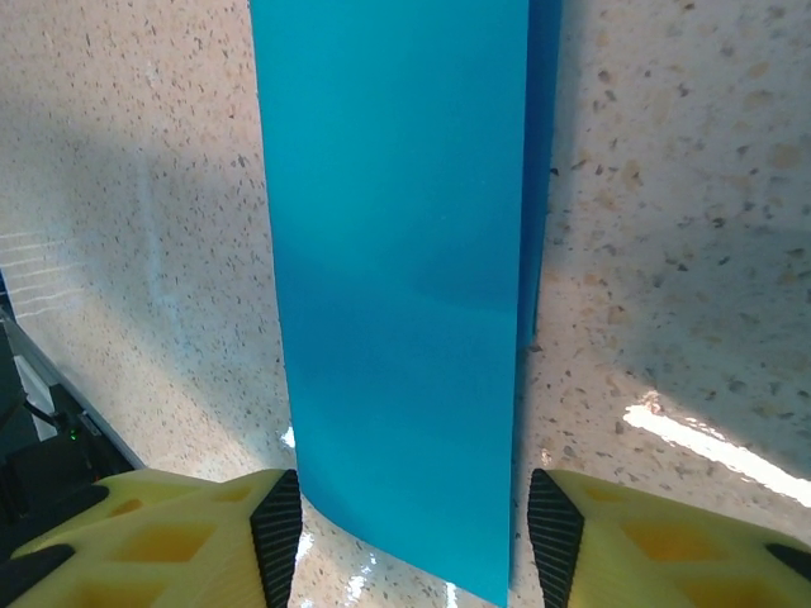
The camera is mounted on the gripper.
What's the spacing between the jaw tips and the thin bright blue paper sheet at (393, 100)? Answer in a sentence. The thin bright blue paper sheet at (393, 100) is located 3.7 inches from the end effector's fingertips.
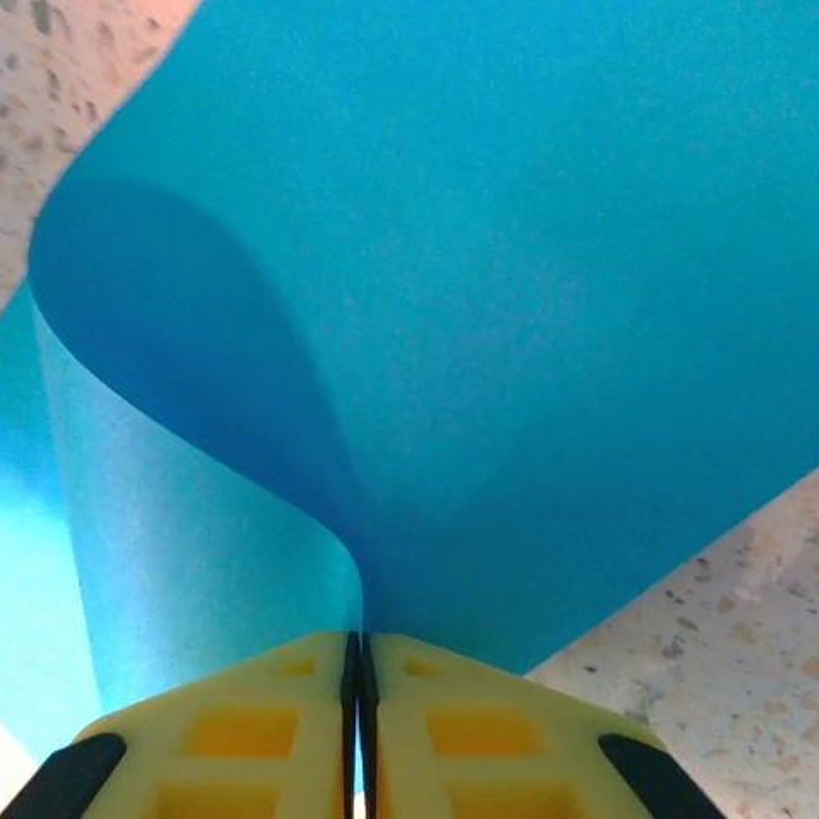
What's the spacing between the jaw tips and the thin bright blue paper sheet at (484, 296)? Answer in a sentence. The thin bright blue paper sheet at (484, 296) is located 2.1 inches from the end effector's fingertips.
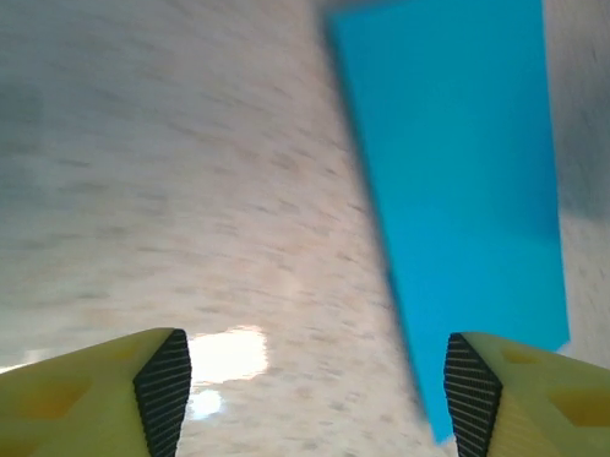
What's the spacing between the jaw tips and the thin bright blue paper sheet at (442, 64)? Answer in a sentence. The thin bright blue paper sheet at (442, 64) is located 5.3 inches from the end effector's fingertips.
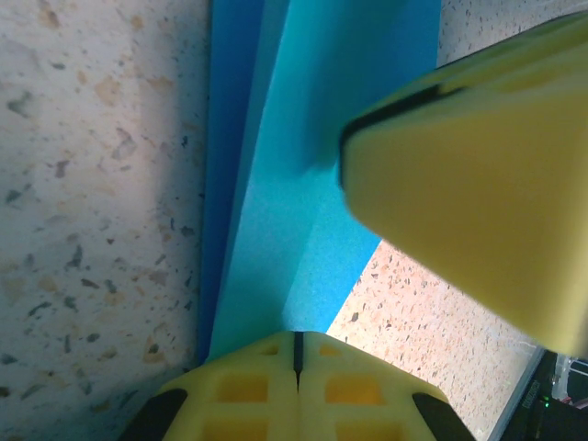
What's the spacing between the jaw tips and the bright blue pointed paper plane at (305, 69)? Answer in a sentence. The bright blue pointed paper plane at (305, 69) is located 2.7 inches from the end effector's fingertips.
